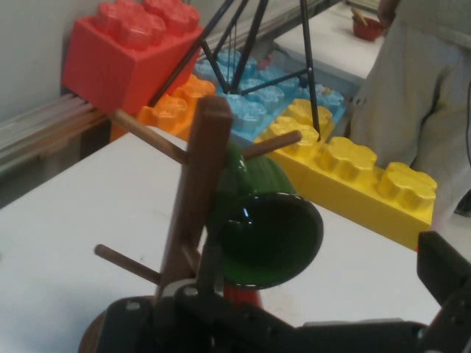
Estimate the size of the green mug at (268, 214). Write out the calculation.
True span ~ 9.5 cm
Edge pixels: (247, 287), (282, 170)
Apparent span = sqrt((282 - 247)**2 + (287 - 170)**2) = 122 px
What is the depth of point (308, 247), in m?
0.34
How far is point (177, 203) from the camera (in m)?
0.34
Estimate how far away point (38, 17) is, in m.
0.82
